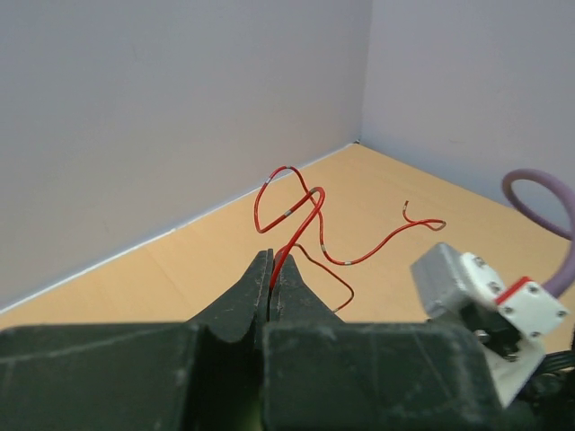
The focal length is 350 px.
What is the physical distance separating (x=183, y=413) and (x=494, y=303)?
162 millimetres

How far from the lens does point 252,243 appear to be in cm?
65.4

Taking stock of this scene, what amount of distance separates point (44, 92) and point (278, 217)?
0.424 meters

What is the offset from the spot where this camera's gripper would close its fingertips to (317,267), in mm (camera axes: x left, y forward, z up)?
(-53, 452, -63)

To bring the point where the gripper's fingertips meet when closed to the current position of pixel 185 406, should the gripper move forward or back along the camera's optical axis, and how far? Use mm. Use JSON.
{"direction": "back", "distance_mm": 115}

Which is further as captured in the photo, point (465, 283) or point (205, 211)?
point (205, 211)

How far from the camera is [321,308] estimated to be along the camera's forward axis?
87mm

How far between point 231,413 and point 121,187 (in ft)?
2.010

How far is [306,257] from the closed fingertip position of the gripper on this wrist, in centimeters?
47.6

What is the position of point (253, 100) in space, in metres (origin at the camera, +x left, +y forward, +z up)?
(0.071, 0.686, 0.236)

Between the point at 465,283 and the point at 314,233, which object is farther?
the point at 314,233

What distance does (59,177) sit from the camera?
526 mm

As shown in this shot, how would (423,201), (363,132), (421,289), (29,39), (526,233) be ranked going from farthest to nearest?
(363,132) → (423,201) → (526,233) → (29,39) → (421,289)

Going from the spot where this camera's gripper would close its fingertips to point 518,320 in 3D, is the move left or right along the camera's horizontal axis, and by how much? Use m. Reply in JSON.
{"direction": "right", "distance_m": 0.108}

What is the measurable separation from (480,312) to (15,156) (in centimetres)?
57.7

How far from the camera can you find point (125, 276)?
1.978 ft

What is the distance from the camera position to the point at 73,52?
0.464 m

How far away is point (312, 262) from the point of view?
0.610m

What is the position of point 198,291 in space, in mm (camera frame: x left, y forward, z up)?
(149, 571, -115)

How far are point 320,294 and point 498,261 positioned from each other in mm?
312

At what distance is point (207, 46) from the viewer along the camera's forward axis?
22.72 inches

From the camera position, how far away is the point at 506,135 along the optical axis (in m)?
0.672

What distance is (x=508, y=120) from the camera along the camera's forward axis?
659 millimetres

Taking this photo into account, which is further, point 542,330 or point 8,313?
point 8,313

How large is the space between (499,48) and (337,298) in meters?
0.527

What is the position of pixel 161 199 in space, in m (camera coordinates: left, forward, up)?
(0.242, 0.659, 0.039)

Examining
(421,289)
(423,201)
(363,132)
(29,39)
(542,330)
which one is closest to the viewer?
(542,330)
